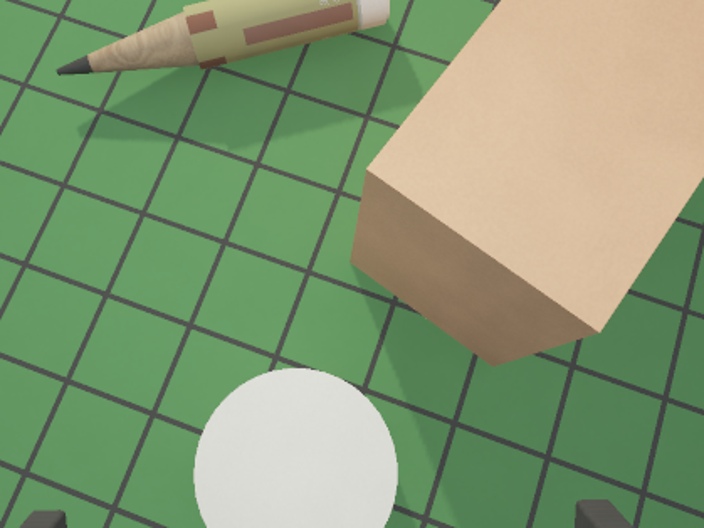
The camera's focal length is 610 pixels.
1. closest to cam between the point at (659, 123) and the point at (365, 58)?
Pretty sure it's the point at (659, 123).
2. Is the marker at (251, 24) or the block at (588, 108) the nearer one?
The block is nearer.
3. What's the depth to the cylinder at (294, 475)?
I'd say 140 mm.
4. What is the distance between the camera and the point at (68, 123)?
Close to 184 mm.
5. The point at (602, 217) or the point at (222, 237), farther from camera?
Farther: the point at (222, 237)
